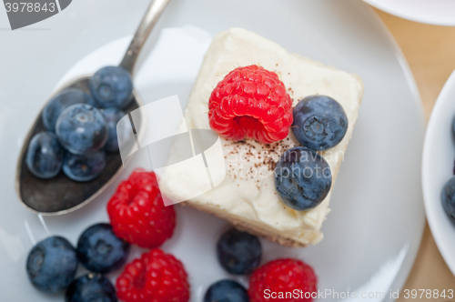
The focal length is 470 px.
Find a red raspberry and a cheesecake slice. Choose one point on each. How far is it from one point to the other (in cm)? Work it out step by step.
Red raspberry: at (250, 105), depth ≈ 11.7 cm
Cheesecake slice: at (258, 157), depth ≈ 13.5 cm
Difference in the image plane ≈ 1.4 cm
Depth difference = 13.5 − 11.7 = 1.8 cm
Straight-line distance = √(difference in the image plane² + depth difference²) = √(1.4² + 1.8²) = 2.3 cm
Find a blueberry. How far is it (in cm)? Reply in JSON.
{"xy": [302, 178], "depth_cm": 12.1}
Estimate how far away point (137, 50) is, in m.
0.157
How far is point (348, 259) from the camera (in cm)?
15.5
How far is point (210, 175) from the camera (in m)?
0.135
